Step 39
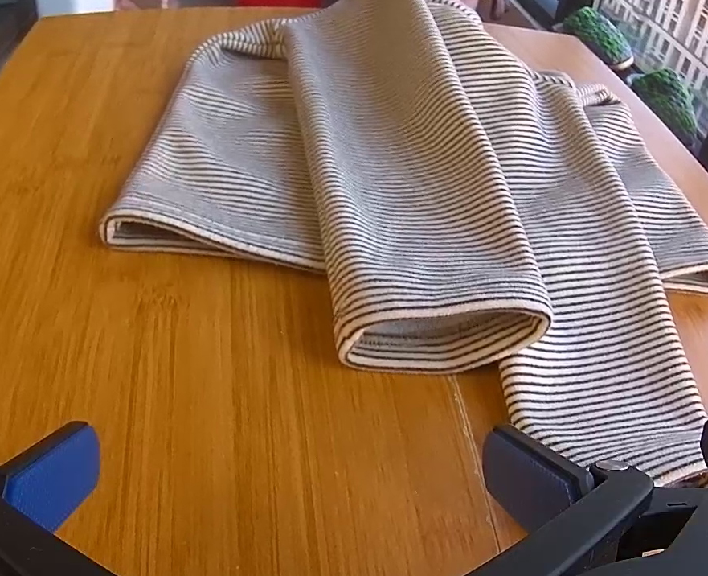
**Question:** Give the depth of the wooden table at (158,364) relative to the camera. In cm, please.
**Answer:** 21.1

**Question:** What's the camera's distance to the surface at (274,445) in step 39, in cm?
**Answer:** 19.2

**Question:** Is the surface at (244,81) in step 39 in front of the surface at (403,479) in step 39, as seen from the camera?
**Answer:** no

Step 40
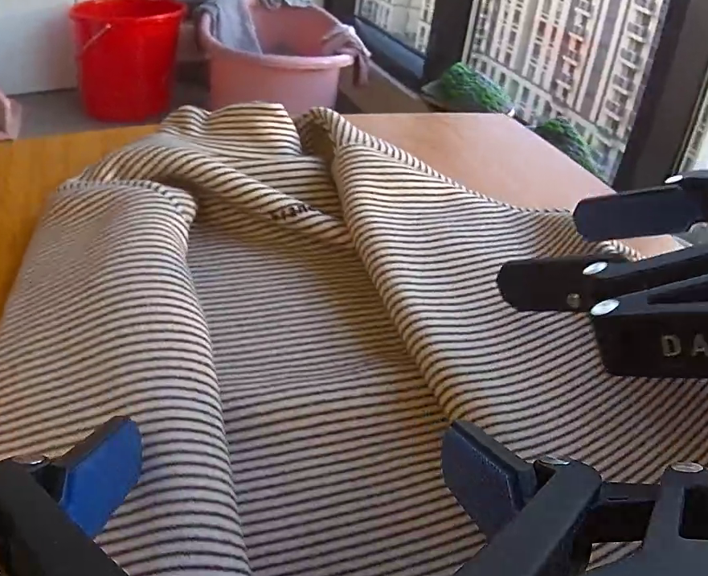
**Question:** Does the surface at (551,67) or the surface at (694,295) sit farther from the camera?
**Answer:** surface at (551,67)

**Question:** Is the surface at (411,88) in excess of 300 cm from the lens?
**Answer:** no

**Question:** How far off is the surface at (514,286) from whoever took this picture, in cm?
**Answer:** 17.5

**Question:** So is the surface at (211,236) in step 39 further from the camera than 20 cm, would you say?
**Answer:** yes

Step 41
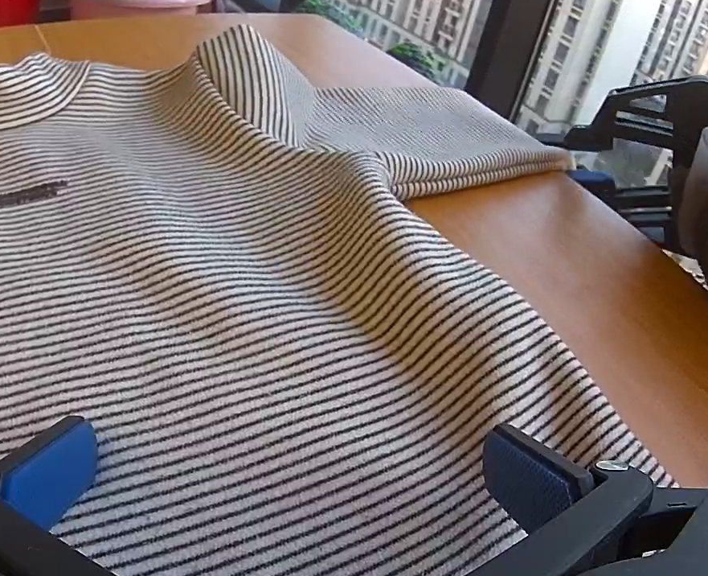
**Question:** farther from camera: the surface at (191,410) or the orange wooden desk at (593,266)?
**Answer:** orange wooden desk at (593,266)

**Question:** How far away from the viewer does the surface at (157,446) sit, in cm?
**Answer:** 13.5

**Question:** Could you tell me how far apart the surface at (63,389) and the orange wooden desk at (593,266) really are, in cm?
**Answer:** 24.1

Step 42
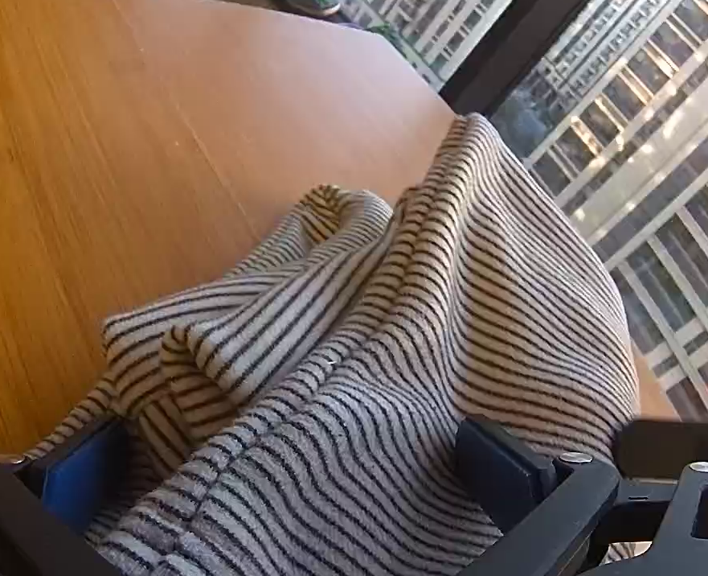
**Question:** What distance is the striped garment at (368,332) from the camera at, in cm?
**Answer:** 13.9

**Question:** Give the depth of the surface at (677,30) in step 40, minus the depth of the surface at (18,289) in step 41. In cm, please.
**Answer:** 62.3

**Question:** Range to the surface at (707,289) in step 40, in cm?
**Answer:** 12.5

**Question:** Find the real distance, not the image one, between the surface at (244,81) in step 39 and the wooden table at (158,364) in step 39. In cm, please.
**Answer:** 21.3

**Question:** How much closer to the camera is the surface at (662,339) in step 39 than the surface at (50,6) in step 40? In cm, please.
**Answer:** 131.0

